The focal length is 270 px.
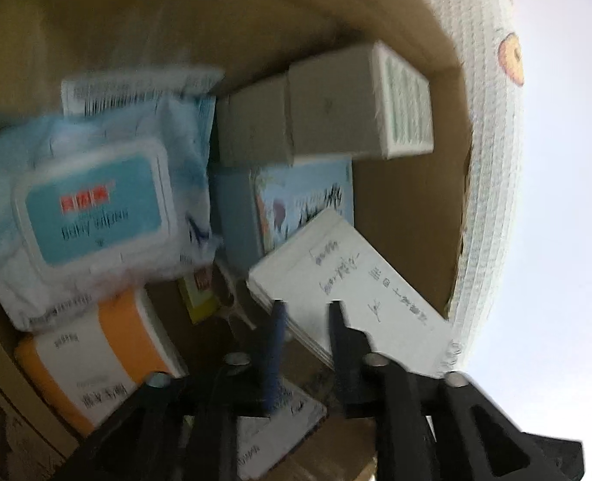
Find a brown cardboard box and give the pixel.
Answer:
(407, 229)

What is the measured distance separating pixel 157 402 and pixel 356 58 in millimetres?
149

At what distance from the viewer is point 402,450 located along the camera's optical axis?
3.9 cm

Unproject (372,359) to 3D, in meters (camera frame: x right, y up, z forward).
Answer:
(0.023, -0.036, 0.073)

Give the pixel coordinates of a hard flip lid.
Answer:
[91,208]

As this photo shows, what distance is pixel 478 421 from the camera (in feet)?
0.151

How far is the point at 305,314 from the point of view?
0.414 ft

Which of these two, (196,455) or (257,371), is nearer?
(196,455)

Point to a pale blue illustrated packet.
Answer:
(298, 199)

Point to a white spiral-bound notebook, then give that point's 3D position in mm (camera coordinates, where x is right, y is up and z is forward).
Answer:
(350, 280), at (32, -24, 153)

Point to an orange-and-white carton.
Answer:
(95,359)

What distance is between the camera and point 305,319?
0.124 m

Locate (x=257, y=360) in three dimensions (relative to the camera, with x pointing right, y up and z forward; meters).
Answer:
(-0.012, -0.037, 0.076)

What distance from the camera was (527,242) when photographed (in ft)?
0.884

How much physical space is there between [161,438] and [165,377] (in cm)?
2.4

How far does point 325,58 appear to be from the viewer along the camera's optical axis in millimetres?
107

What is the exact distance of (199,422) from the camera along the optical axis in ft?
0.163

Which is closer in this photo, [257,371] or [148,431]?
[148,431]

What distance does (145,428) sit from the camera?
0.046 meters

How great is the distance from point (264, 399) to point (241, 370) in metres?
0.014

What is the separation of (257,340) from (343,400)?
0.036m
